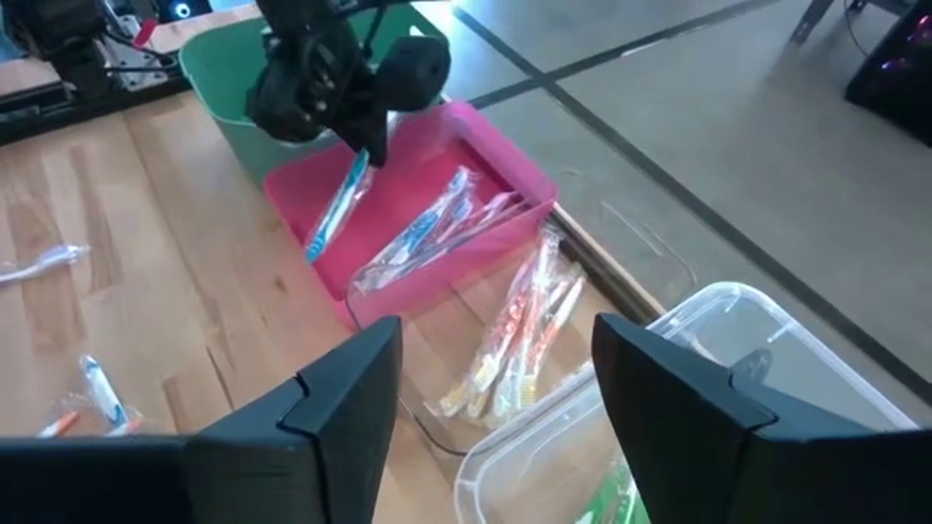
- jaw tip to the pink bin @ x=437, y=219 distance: 412 mm
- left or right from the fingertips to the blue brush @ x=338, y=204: left
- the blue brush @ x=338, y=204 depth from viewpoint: 424 mm
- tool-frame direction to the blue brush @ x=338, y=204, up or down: down
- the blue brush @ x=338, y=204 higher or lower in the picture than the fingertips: higher
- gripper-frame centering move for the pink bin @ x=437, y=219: left 40 mm; down 86 mm
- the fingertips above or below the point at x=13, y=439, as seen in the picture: above
